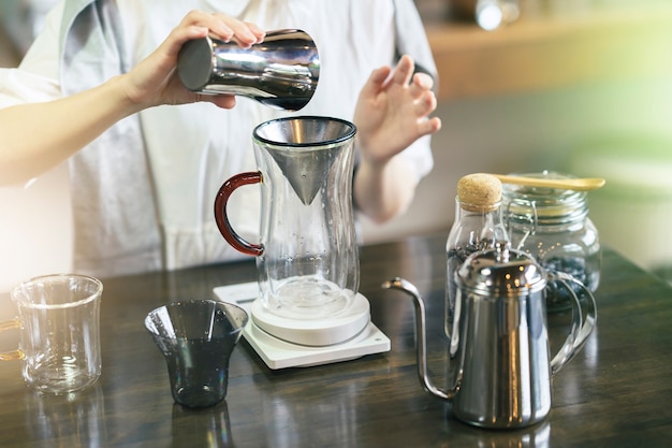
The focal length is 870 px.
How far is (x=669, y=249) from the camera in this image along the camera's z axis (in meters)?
2.97

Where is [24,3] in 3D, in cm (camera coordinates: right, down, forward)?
(-76, -54, 212)

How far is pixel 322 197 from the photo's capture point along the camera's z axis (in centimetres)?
115

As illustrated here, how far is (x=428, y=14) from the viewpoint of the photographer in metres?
2.67

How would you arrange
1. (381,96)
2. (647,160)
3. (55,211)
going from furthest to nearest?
(647,160), (55,211), (381,96)

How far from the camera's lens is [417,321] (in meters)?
1.00

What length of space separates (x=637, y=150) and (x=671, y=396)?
2374 millimetres

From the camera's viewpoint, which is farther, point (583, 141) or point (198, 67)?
point (583, 141)

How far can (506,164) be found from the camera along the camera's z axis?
3197 millimetres

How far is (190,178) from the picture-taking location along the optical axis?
1.65 m

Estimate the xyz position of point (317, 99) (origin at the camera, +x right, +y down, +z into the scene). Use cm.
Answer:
(-4, -24, 169)

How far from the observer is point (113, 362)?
1.13 meters

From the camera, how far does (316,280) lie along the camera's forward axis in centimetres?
119

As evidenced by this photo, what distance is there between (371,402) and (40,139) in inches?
26.4

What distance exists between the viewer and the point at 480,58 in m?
2.49

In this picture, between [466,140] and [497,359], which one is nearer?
[497,359]

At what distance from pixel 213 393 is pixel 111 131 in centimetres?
74

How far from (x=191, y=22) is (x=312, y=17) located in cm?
62

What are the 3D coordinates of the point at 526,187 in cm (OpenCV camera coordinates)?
(28, -5, 127)

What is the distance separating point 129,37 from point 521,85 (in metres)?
1.36

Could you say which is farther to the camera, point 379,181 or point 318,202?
point 379,181

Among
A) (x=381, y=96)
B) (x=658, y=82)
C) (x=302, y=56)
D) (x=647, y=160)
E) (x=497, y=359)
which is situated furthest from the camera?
(x=658, y=82)

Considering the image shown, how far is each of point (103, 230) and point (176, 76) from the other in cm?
53
